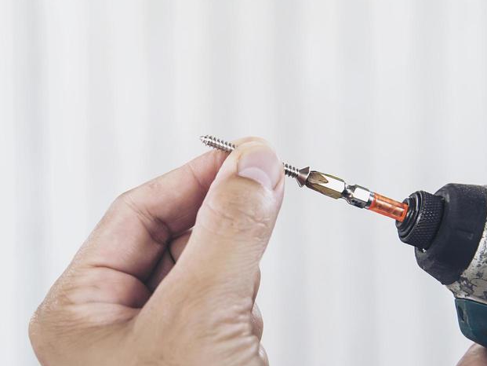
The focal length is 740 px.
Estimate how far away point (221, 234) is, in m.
0.28
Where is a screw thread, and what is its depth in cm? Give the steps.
Pixel: (232, 147)
Edge pixels: (200, 137), (306, 177)
Size in pixels = sqrt((306 - 200)**2 + (177 - 137)**2) = 113 px
Physical size ~ 4.9 cm
Distance = focal length * physical size / size in pixels = 740 * 4.9 / 113 = 32.1 cm
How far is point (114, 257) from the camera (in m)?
0.33
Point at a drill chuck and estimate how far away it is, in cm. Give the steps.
Pixel: (445, 228)
Edge pixels: (427, 272), (462, 184)
Size in pixels = sqrt((462 - 427)**2 + (272 - 184)**2) = 95 px
Physical size ~ 3.9 cm
Distance = focal length * physical size / size in pixels = 740 * 3.9 / 95 = 30.4 cm
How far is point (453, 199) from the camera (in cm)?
31.0
